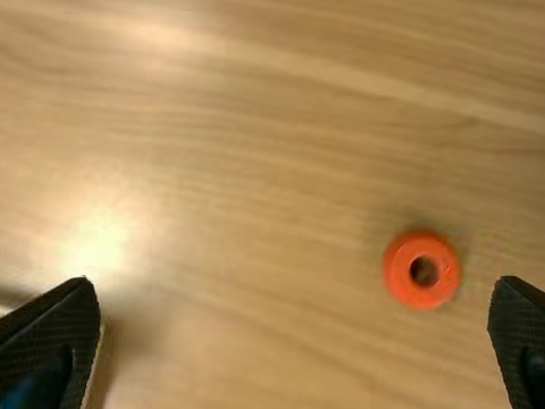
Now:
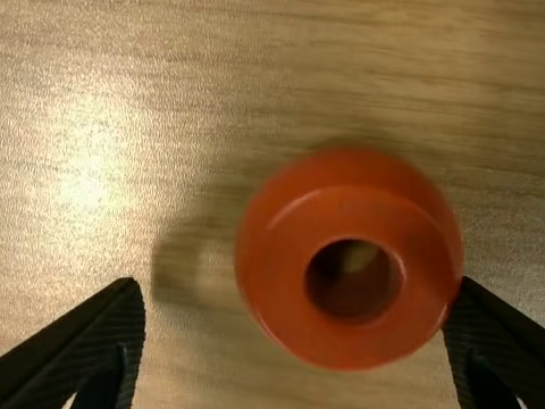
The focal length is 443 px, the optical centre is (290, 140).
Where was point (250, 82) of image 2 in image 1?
[381, 201]
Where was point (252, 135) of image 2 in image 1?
[379, 219]
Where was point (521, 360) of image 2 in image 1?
on the gripper
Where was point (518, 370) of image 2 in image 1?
on the gripper
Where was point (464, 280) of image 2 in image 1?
on the gripper
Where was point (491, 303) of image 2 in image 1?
on the gripper
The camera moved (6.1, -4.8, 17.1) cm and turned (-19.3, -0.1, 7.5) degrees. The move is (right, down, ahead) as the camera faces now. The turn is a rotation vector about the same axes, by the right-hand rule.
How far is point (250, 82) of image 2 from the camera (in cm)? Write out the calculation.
Same point in image 1: (381, 201)
Lens distortion: small
Corrected for the turn = (381, 201) rotated by (19.3, 0.1, -7.5) degrees = (381, 38)
Parallax in x = 381 - 250 = 131 px
Pixels from centre = 381 - 290 = 91 px
Depth = (focal length * move right - pixels from centre * move ahead) / parallax = (443 * 6.1 - 91 * 17.1) / 131 = (2702.3 - 1556.1) / 131 = 1146.2 / 131 = 8.7 cm
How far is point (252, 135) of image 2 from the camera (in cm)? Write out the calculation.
Same point in image 1: (379, 219)
Lens distortion: small
Corrected for the turn = (379, 219) rotated by (19.3, 0.1, -7.5) degrees = (380, 56)
Parallax in x = 380 - 252 = 128 px
Pixels from centre = 380 - 290 = 90 px
Depth = (focal length * move right - pixels from centre * move ahead) / parallax = (443 * 6.1 - 90 * 17.1) / 128 = (2702.3 - 1539) / 128 = 1163.3 / 128 = 9.1 cm
